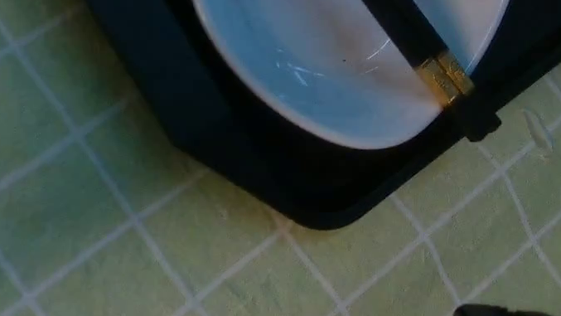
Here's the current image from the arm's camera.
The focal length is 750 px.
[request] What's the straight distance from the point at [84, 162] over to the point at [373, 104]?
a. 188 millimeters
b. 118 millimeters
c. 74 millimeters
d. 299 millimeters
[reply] b
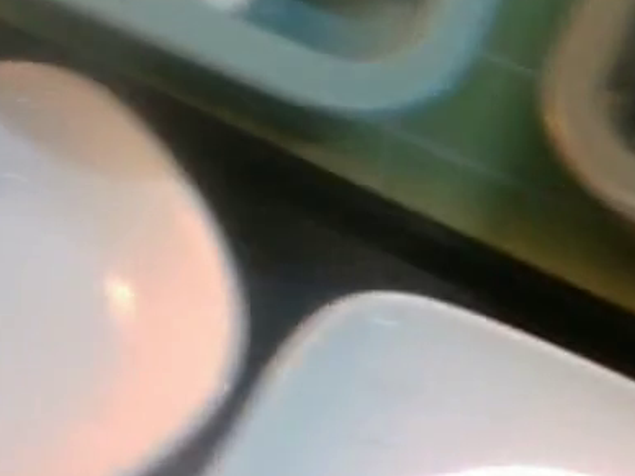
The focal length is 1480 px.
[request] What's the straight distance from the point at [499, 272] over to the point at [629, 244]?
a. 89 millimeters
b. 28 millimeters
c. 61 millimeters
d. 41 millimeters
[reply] d
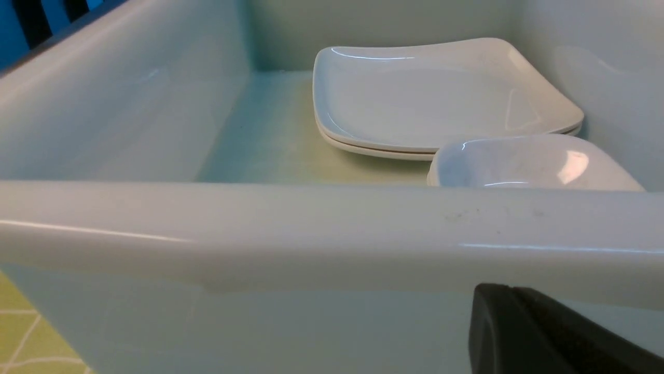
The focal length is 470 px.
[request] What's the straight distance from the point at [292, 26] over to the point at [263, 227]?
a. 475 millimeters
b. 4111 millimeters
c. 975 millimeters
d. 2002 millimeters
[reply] a
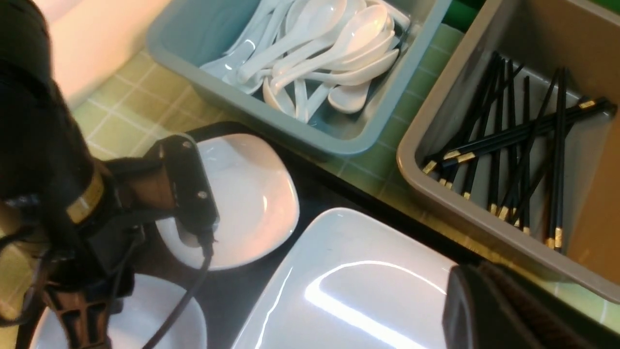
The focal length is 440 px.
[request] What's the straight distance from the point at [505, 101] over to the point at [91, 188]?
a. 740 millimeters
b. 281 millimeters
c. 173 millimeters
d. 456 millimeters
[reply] d
